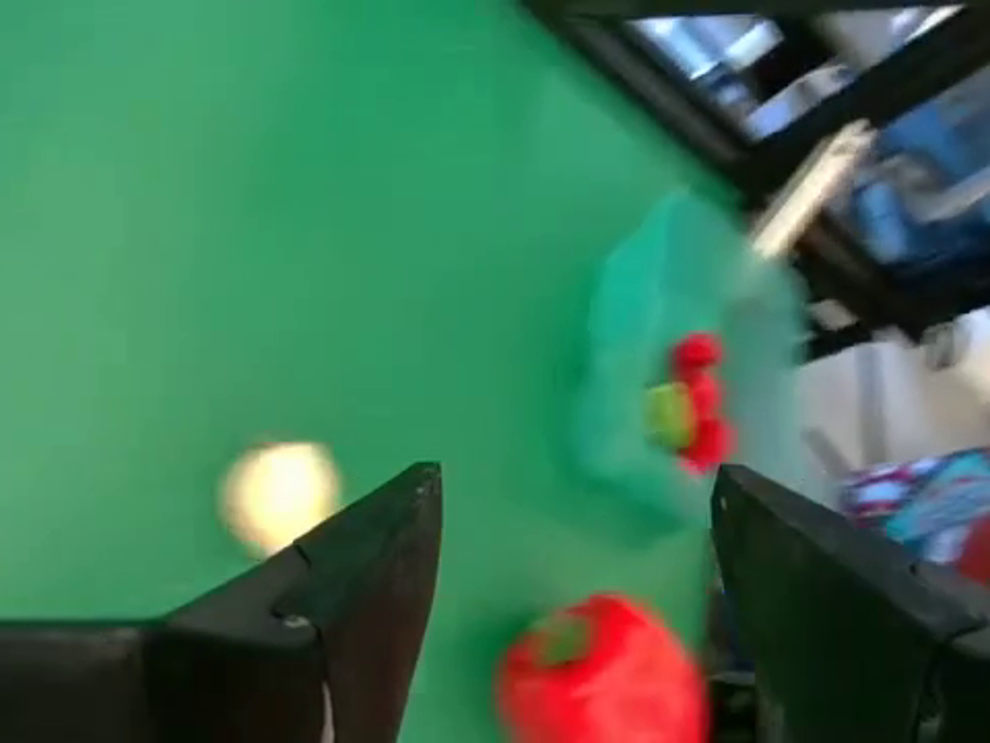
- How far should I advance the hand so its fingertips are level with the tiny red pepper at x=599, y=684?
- 12.0 centimeters
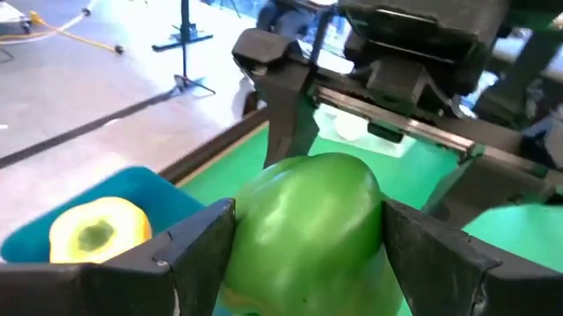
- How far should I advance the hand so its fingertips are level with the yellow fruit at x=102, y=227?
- 9.2 centimeters
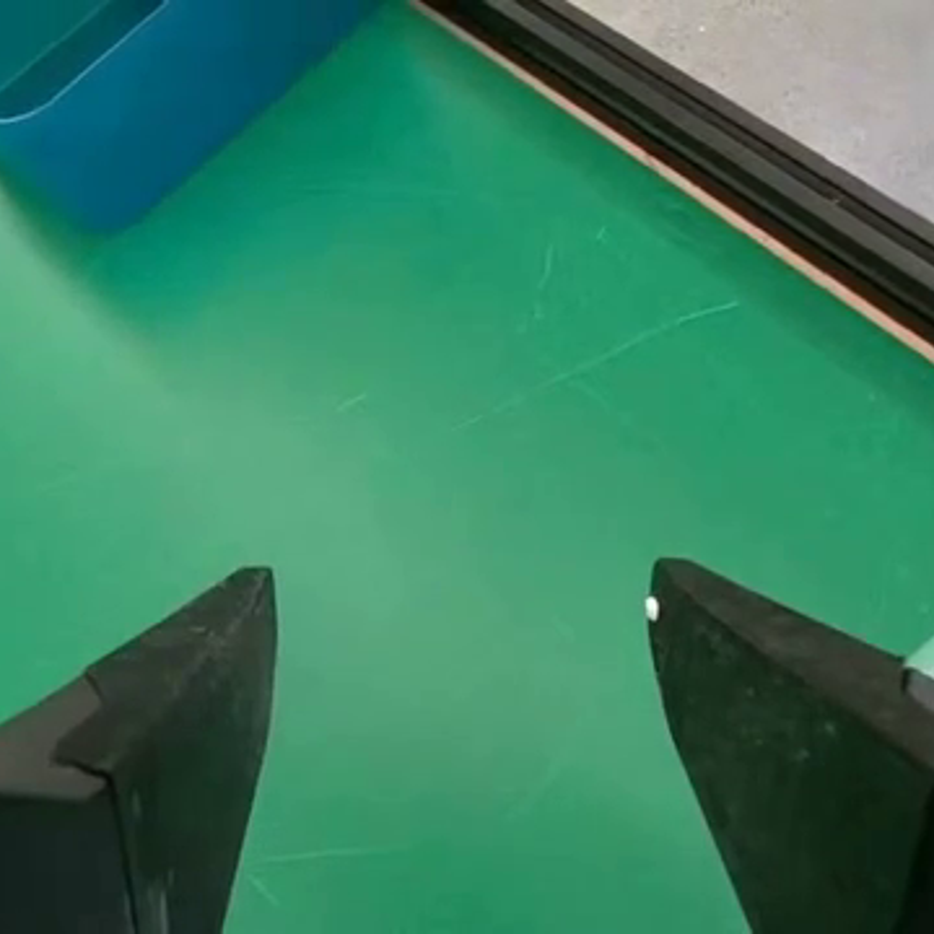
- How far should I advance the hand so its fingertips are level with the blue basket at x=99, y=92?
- 20.9 centimeters
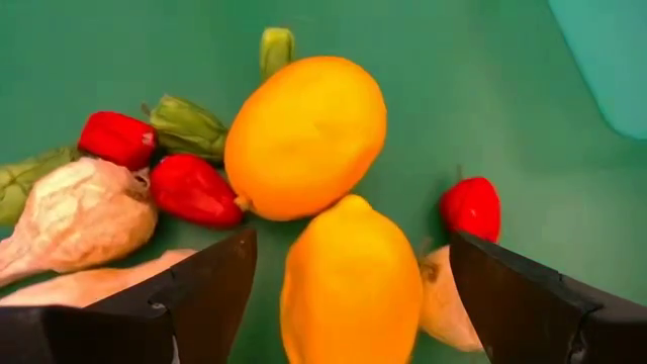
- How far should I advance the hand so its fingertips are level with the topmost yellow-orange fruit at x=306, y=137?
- 1.4 centimeters
